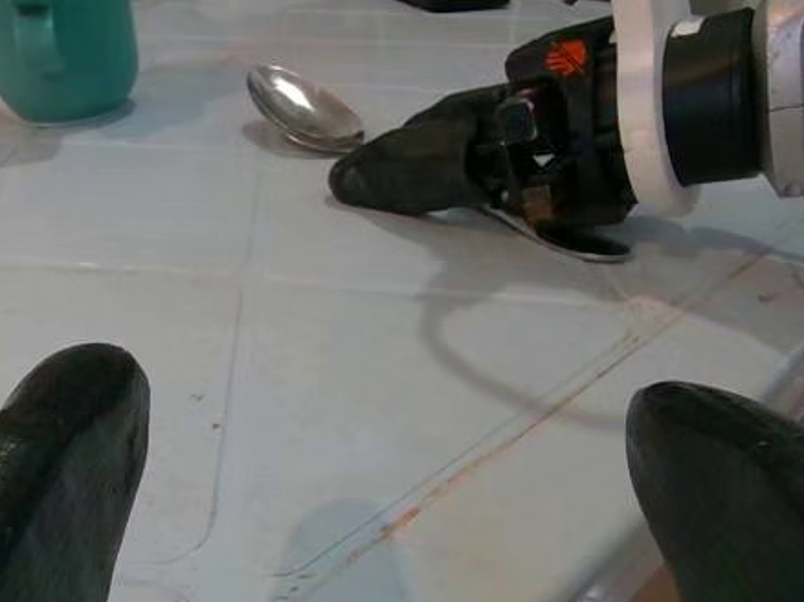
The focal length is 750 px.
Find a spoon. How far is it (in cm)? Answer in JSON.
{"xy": [300, 107], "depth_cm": 32.3}
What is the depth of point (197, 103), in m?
0.387
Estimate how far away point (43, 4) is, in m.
0.307
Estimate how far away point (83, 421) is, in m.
0.078
